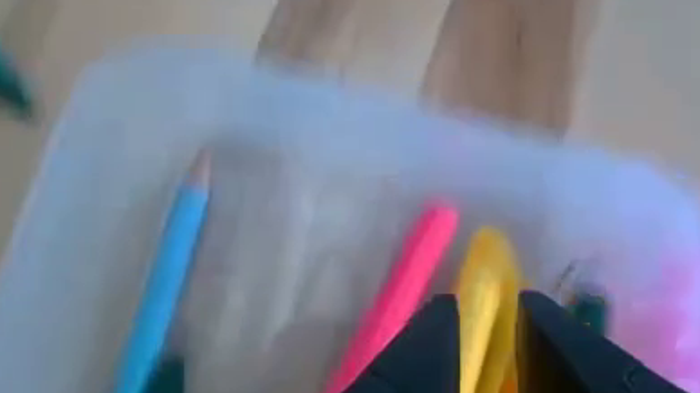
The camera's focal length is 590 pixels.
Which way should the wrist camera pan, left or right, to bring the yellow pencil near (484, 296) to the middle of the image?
Right.

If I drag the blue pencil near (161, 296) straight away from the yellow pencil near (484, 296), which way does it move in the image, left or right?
Left.

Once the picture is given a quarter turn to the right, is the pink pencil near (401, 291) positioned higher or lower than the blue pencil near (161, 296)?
Lower.

